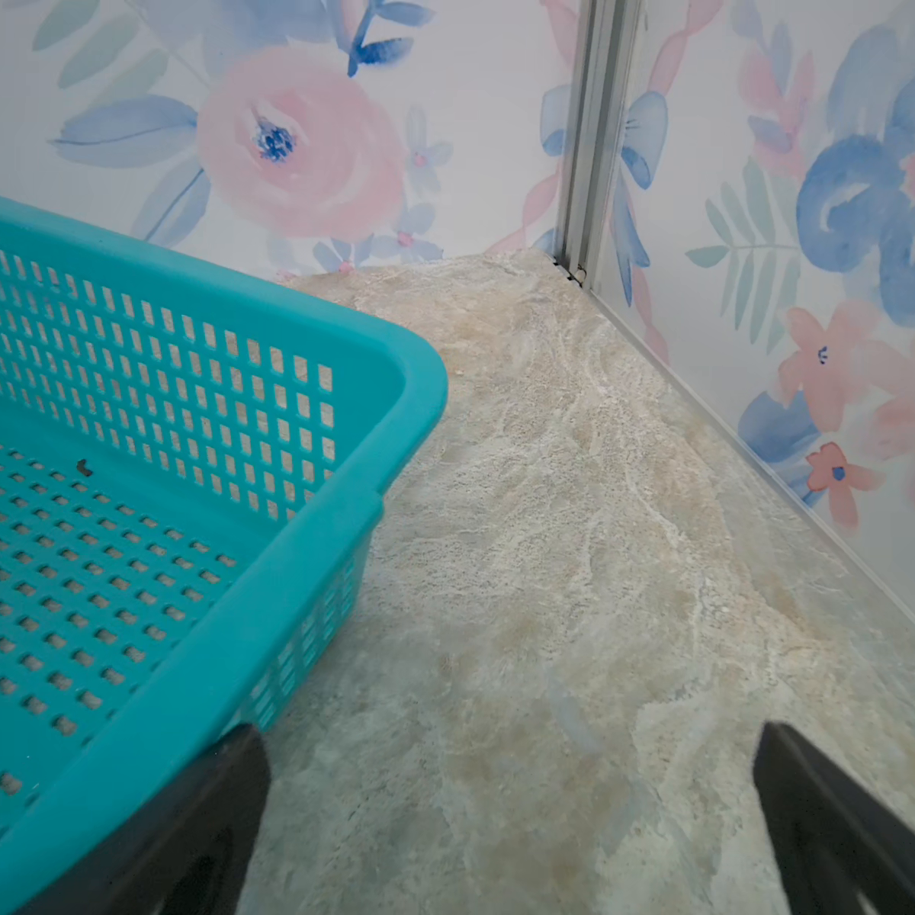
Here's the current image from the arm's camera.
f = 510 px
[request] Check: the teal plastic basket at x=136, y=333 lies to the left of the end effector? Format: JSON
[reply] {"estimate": true}
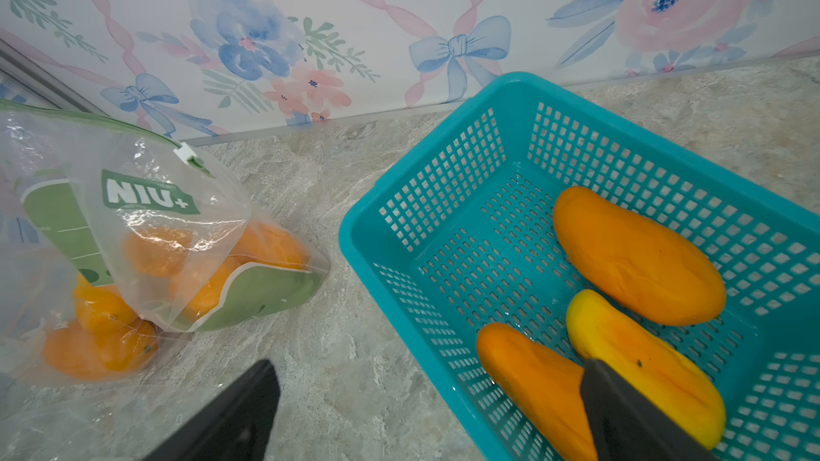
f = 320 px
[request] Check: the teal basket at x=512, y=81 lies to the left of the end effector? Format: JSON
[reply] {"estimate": false}
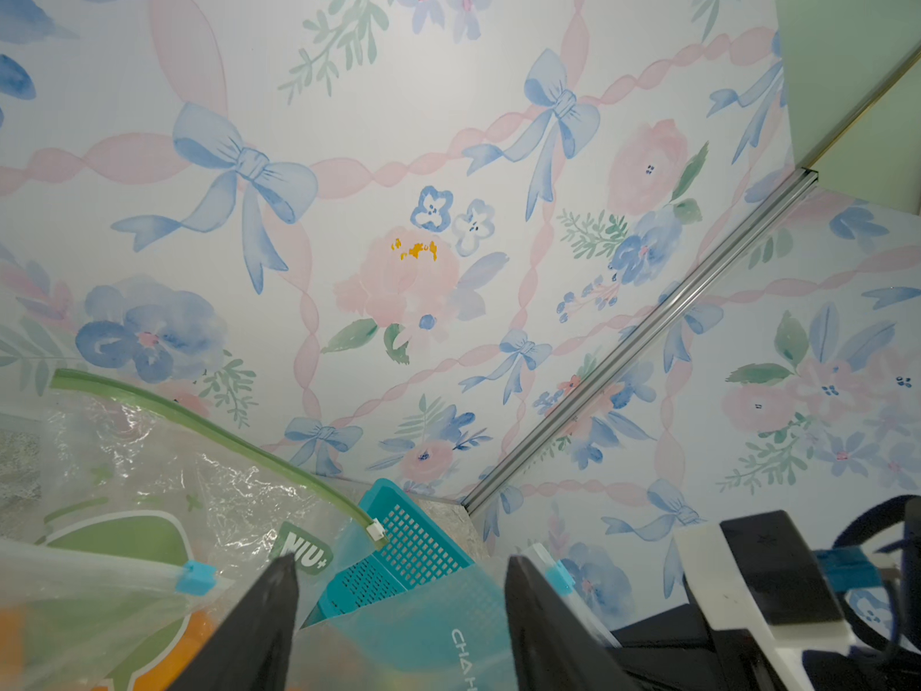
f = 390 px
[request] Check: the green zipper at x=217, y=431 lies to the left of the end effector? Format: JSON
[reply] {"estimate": true}
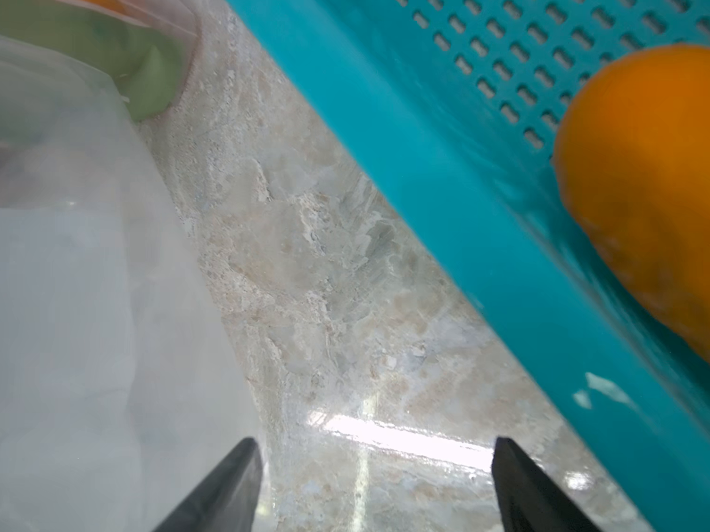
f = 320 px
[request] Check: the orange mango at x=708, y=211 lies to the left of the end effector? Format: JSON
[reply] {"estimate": false}
